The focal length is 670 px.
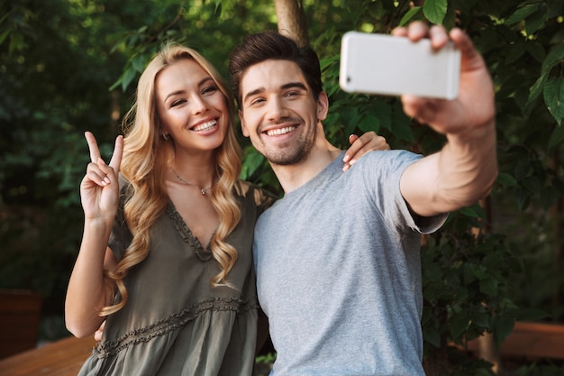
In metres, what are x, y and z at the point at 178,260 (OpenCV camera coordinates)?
(-0.35, 0.24, 2.24)

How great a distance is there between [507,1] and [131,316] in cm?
186

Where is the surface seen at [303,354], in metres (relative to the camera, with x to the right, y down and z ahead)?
(0.06, 0.47, 1.88)

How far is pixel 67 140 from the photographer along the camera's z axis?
6.73 metres

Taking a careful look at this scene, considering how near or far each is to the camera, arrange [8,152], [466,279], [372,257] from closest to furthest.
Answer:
1. [372,257]
2. [466,279]
3. [8,152]

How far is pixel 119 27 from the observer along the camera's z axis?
7.48 m

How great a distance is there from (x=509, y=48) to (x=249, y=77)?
3.16ft

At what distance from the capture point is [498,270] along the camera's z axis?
269 centimetres

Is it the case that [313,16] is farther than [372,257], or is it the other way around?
[313,16]

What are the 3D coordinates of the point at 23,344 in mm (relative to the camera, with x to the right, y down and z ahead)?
(-2127, 1291, 5484)

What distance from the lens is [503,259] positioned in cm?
272

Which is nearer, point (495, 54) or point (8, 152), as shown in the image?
point (495, 54)

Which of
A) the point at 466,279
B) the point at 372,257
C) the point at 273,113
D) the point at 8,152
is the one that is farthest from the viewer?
the point at 8,152

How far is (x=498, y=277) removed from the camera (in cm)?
253

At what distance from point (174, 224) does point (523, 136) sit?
1.75 m

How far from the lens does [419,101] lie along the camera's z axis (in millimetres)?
1088

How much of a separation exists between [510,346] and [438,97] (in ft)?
12.0

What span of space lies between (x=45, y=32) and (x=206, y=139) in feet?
18.4

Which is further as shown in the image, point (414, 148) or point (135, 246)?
point (414, 148)

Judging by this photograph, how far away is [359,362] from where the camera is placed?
1791mm

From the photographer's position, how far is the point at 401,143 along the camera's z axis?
2639 millimetres

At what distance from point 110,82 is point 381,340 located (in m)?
6.84

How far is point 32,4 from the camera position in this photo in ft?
14.5
